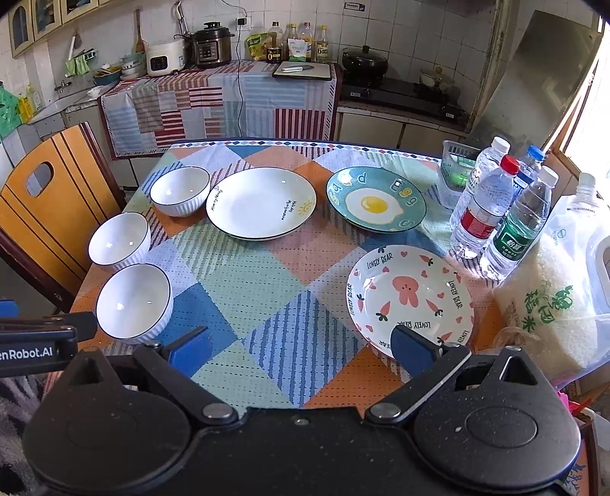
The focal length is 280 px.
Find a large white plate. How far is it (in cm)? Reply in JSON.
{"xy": [261, 203], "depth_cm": 51.9}
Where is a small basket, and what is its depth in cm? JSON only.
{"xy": [458, 168], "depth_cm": 48.3}
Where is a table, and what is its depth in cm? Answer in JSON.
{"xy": [267, 275], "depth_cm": 43.6}
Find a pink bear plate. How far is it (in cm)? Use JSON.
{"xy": [410, 297], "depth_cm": 41.3}
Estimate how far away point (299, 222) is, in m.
0.475
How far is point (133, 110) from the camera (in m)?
1.237
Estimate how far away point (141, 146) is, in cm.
142.8
